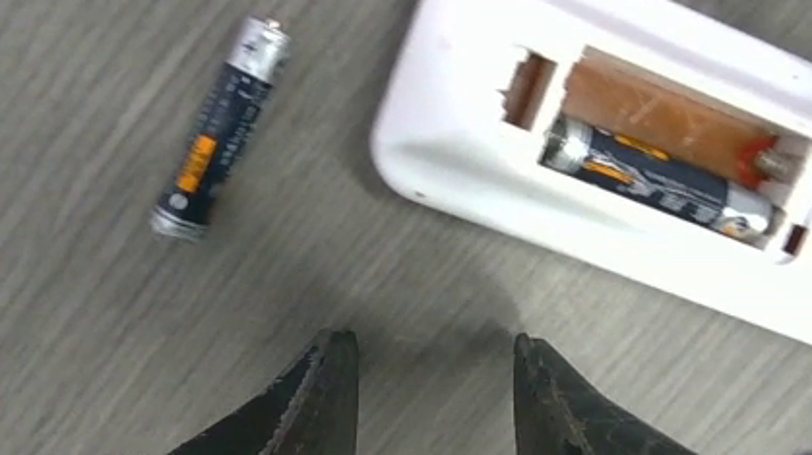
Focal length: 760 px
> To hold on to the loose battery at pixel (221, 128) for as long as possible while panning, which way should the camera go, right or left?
left
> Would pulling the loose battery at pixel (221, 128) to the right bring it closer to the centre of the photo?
yes
